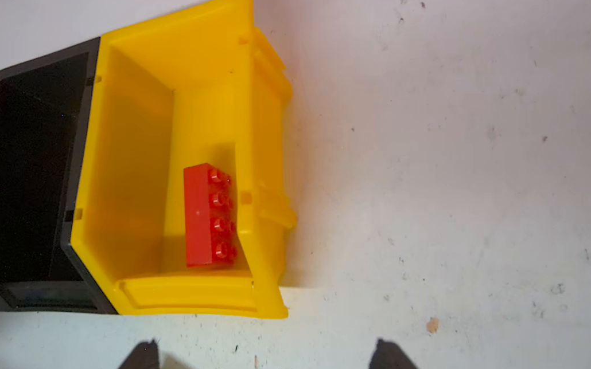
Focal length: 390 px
Q1. Compute the depth of the yellow bin @ (135, 136) in camera coordinates.
A) 94 mm
B) 162 mm
C) 481 mm
D) 279 mm
A1. D)

Q2. Where along the depth axis is point (179, 335), counting from the camera?
A) 69 mm
B) 139 mm
C) 280 mm
D) 564 mm
A2. C)

Q3. For the log: distance between the yellow bin @ (135, 136) and point (183, 340)?
A) 142 mm
B) 1447 mm
C) 307 mm
D) 667 mm
A3. A)

Q4. If you measured from the camera, would point (541, 218) or point (296, 297) be closer?
A) point (296, 297)
B) point (541, 218)
A4. B)

Q5. Estimate depth: point (183, 340).
A) 278 mm
B) 167 mm
A5. A)

Q6. Depth check: is point (447, 280) in front of point (66, 51) from the camera's point of view?
A) No
B) Yes
A6. B)

Q7. Estimate the camera's range to point (461, 23).
A) 76 mm
B) 261 mm
C) 141 mm
D) 482 mm
A7. B)

Q8. Kindly provide the distance between point (461, 23) and point (447, 280).
A) 1299 mm
B) 156 mm
C) 316 mm
D) 641 mm
A8. B)

